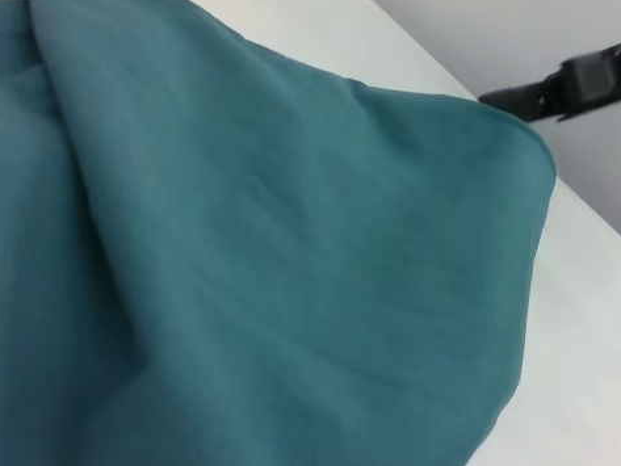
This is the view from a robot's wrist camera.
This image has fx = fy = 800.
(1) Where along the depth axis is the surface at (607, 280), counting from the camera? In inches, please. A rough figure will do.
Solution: 24 inches
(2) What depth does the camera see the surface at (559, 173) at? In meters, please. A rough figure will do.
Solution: 0.76 meters
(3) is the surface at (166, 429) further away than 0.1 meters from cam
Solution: yes
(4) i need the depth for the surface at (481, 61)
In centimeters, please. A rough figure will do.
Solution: 75 centimeters
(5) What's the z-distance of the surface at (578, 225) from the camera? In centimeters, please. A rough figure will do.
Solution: 65 centimeters
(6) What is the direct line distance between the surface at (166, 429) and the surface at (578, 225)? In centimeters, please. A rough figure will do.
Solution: 51 centimeters
